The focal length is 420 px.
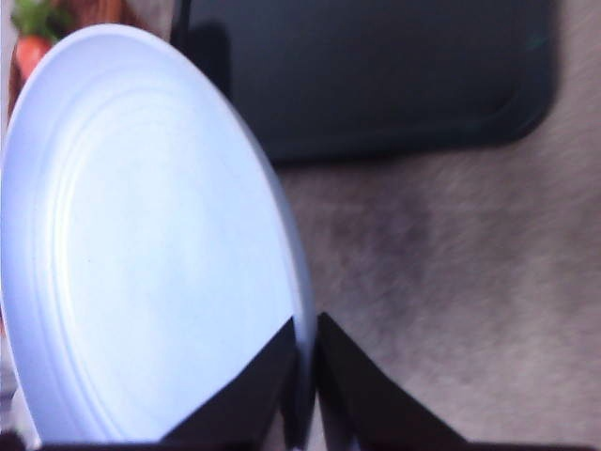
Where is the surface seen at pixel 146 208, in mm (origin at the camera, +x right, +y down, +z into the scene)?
(-66, -7, 175)

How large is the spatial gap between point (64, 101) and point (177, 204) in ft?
0.224

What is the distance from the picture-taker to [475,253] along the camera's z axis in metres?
0.179

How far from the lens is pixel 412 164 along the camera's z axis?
0.660 feet

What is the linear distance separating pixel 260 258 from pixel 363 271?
3.61 inches

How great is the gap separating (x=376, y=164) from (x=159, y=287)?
0.117 m

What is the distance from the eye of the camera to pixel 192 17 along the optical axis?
12.92 inches

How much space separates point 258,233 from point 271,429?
7.1cm

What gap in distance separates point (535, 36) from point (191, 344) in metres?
0.181

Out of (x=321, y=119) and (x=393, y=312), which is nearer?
(x=393, y=312)

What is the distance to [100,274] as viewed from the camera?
20.3 centimetres

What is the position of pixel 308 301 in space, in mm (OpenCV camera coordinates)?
(0, 18, 97)

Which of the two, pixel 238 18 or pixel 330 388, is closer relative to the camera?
pixel 330 388

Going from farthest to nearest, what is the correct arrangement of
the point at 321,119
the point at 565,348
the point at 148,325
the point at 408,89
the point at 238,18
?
the point at 238,18 → the point at 321,119 → the point at 408,89 → the point at 148,325 → the point at 565,348

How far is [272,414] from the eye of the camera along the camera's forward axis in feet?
0.234

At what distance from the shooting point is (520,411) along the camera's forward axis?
164 mm

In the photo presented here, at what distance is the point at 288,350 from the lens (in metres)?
0.096

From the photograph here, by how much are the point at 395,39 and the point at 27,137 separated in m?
0.178

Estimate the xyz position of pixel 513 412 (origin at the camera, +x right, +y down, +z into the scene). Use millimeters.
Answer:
(79, 73, 165)

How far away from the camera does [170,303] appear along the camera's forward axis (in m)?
0.171

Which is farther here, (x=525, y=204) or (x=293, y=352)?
(x=525, y=204)

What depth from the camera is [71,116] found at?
18.1 centimetres

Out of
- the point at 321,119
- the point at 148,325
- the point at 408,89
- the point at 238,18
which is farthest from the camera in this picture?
the point at 238,18
